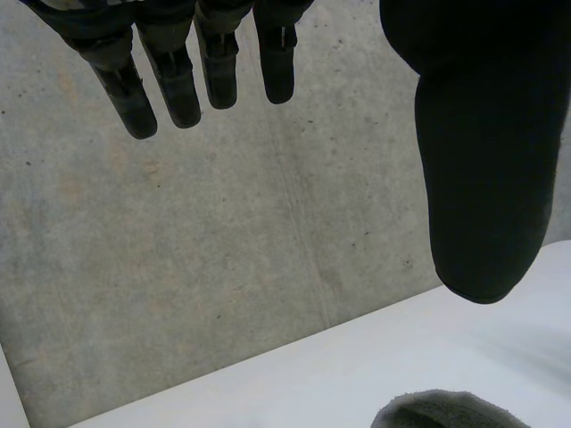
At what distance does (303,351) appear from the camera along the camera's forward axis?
665 mm

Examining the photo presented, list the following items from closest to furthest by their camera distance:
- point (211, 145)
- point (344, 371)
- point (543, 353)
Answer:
point (543, 353) < point (344, 371) < point (211, 145)

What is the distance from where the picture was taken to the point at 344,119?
2.418ft

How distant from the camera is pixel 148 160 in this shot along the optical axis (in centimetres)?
65.0

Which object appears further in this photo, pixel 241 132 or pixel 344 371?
pixel 241 132

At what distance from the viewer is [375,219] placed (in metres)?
0.757

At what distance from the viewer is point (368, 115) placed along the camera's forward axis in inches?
29.49

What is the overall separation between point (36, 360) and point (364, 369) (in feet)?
1.866

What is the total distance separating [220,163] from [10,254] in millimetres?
398

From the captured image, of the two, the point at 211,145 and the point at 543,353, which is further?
the point at 211,145

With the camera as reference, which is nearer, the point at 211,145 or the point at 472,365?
the point at 472,365

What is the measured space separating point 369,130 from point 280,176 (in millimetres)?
222

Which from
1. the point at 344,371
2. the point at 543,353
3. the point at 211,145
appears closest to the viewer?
the point at 543,353

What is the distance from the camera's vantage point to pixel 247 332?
0.697 m

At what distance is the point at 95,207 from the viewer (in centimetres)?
63.1

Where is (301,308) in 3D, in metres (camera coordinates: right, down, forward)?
(0.030, 0.190, 0.722)

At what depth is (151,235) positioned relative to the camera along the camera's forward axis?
65.3 cm

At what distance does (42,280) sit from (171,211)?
0.252 meters

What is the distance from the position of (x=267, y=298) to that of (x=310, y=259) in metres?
0.117

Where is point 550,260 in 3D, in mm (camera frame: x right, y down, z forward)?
(584, 97, 766)

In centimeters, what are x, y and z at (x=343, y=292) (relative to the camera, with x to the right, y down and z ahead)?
(12.2, 15.9, 74.2)

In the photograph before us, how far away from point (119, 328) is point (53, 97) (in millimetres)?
432

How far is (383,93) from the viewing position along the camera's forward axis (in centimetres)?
75.6
